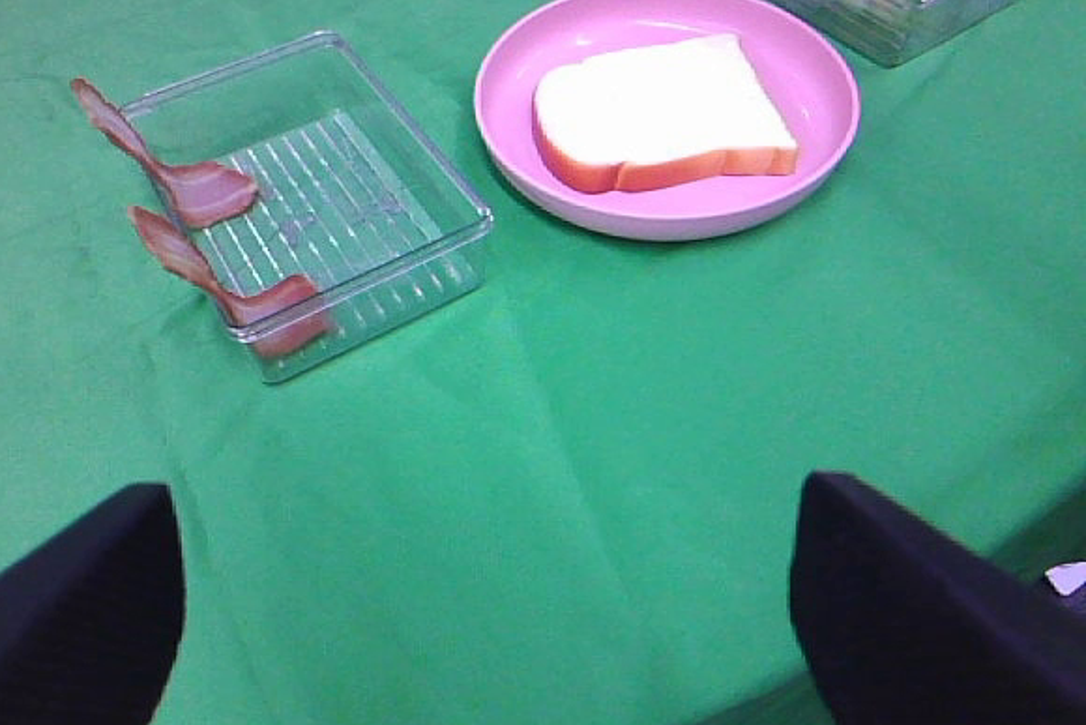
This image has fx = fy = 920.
Q1. What would you say the width of the top bread slice near (650, 117) is?
A1. 132 mm

Q2. How far is the top bread slice near (650, 117) located from the bacon strip near (210, 192)?
A2. 247 mm

